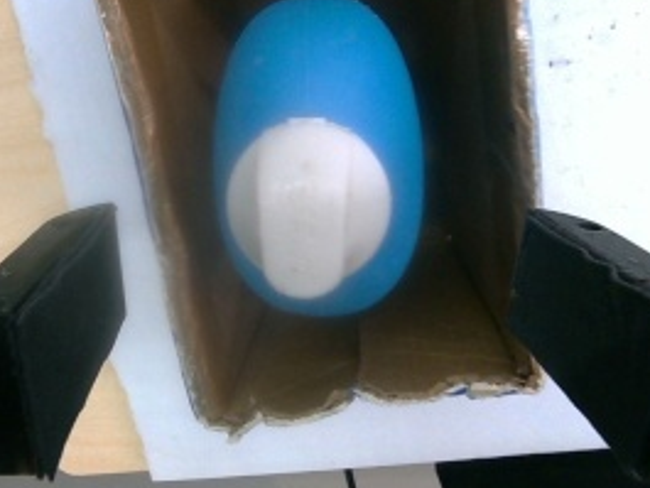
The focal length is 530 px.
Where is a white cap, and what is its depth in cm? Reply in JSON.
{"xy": [307, 219], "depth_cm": 9.7}
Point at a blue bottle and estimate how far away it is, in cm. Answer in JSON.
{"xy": [322, 96], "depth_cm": 11.5}
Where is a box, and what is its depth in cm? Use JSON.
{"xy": [150, 170], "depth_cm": 14.2}
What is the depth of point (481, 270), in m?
0.175
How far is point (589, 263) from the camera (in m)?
0.078
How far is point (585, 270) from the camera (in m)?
0.079
